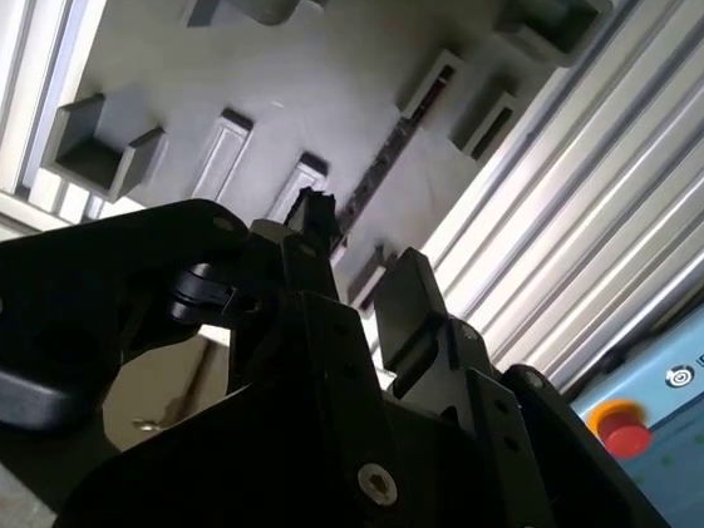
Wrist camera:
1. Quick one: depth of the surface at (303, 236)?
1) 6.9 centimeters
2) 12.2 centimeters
2
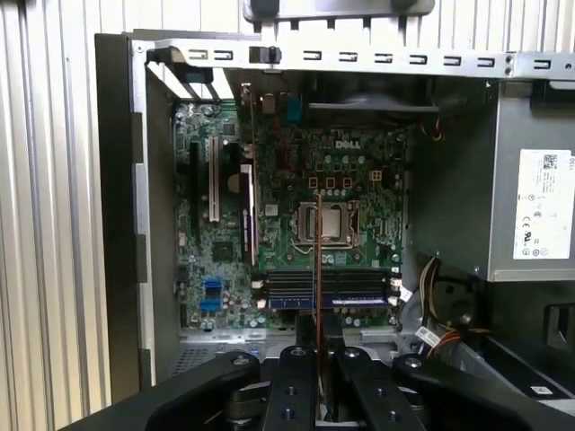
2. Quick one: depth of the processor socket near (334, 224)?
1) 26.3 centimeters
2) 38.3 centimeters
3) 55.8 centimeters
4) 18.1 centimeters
2
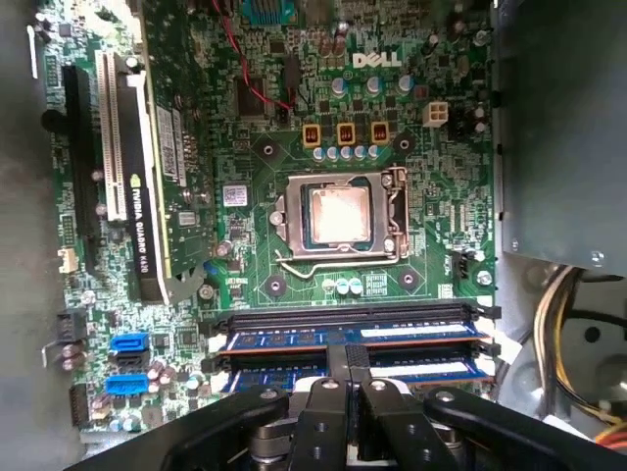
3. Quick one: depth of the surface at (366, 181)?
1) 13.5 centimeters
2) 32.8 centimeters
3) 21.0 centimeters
3
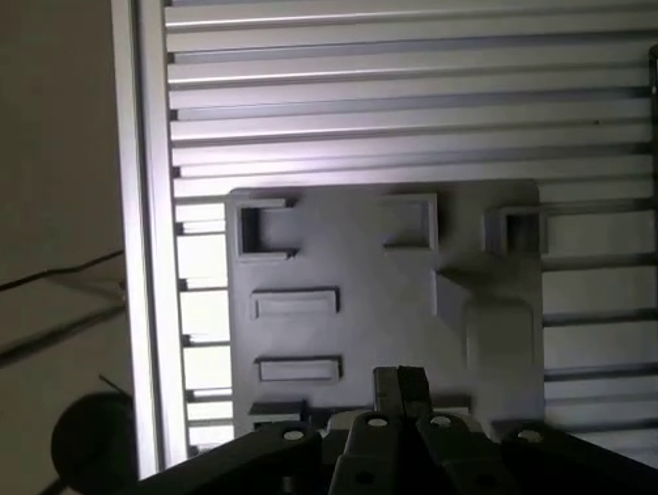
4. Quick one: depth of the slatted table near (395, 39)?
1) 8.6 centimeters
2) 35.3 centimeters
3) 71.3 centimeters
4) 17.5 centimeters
2
